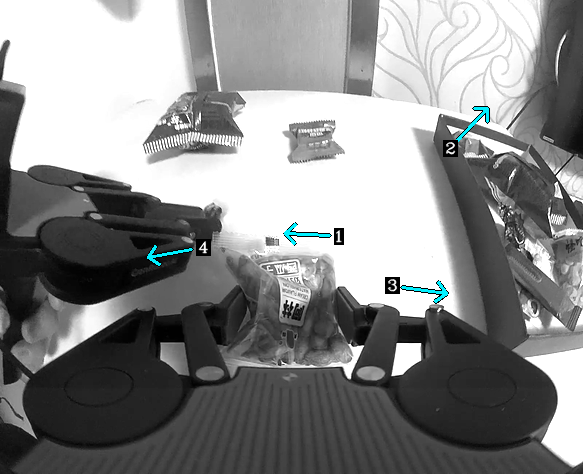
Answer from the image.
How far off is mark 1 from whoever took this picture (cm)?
22.1
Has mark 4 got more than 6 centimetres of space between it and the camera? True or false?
true
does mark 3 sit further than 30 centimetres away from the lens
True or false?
false
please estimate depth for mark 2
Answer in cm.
48.7
